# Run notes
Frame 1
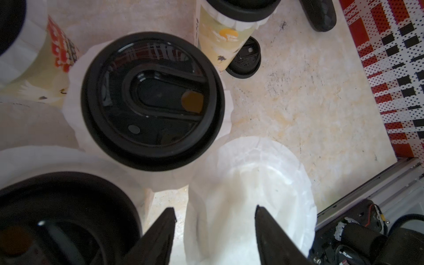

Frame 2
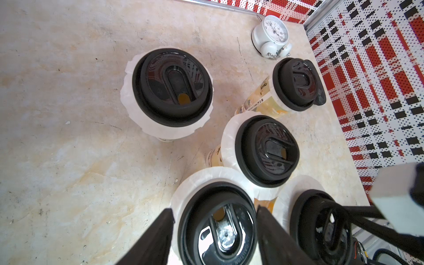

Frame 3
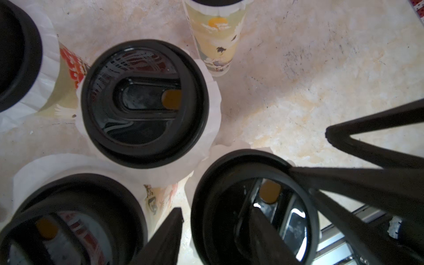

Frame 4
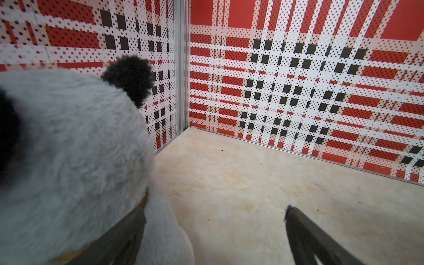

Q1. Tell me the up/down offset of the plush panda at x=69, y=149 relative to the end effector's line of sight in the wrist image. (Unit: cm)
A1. That's 4.8 centimeters up, gripper frame.

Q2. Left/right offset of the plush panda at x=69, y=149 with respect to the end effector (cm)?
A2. 7.0 centimeters to the left or so.

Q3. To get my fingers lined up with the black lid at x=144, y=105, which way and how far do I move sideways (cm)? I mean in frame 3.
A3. 4.5 centimeters to the left.

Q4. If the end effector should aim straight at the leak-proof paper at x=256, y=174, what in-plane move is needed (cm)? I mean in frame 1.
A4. Roughly 3.3 centimeters to the right and 0.9 centimeters up.

